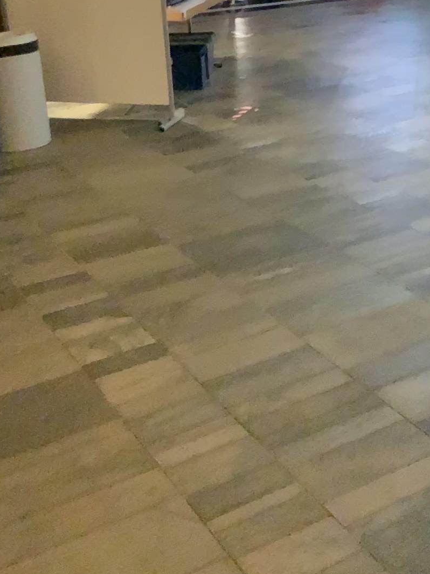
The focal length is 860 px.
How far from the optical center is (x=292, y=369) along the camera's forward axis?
3.05 meters

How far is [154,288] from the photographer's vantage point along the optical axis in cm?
371

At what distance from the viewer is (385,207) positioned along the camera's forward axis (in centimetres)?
437

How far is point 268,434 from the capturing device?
107 inches

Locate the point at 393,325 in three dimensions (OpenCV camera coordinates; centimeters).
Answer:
(69, 15, 328)

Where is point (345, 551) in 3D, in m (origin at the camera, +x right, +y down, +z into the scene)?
(0.33, 0.67, 2.23)

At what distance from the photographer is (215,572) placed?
221cm

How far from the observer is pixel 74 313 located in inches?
140

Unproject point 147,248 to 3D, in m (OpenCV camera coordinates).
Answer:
(-0.32, -0.19, 4.11)

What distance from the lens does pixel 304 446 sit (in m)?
2.64

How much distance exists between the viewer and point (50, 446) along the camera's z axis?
2733 mm

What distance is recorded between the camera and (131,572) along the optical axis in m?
2.23
